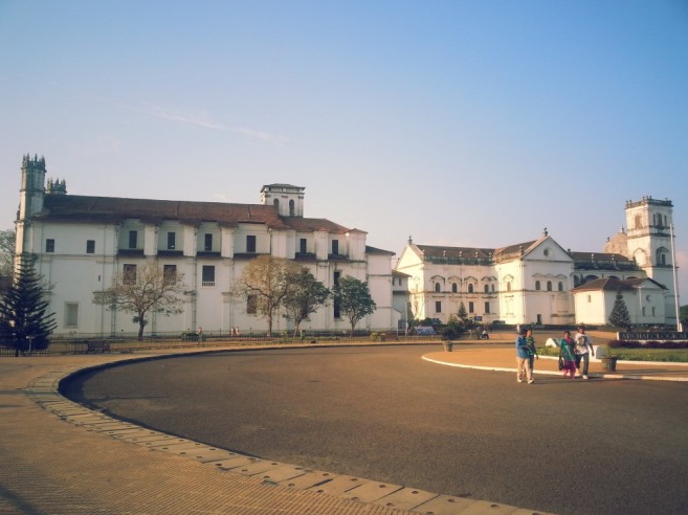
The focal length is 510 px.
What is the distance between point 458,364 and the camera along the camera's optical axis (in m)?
20.1

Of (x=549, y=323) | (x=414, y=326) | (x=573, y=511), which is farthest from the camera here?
(x=549, y=323)

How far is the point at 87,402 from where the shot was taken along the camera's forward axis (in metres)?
11.7

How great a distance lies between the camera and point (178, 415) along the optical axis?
10.2m

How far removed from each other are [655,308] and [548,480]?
3147 inches

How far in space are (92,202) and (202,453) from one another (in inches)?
2216

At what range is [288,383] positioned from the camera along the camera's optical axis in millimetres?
15113

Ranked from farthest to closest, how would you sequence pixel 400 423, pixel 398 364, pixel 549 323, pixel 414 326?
pixel 549 323 → pixel 414 326 → pixel 398 364 → pixel 400 423

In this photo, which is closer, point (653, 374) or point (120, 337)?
point (653, 374)

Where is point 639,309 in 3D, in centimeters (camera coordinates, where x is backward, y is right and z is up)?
(-7259, 4224, -743)

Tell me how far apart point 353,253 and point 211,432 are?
5252cm

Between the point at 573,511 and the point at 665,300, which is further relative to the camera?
the point at 665,300

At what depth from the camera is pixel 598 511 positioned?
5.10 meters

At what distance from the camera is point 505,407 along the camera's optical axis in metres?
11.0

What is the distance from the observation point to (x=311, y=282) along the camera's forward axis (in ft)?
160

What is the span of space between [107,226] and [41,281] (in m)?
8.11

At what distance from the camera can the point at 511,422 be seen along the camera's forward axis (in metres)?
9.43

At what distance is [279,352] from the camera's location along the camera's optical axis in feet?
101

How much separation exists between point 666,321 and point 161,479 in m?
87.7

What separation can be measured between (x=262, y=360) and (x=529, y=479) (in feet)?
62.9

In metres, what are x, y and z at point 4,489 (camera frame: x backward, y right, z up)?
(-5.31, -3.56, -2.44)

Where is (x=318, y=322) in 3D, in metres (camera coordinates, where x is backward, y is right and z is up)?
(-57.34, -2.85, -7.42)

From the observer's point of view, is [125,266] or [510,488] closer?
[510,488]
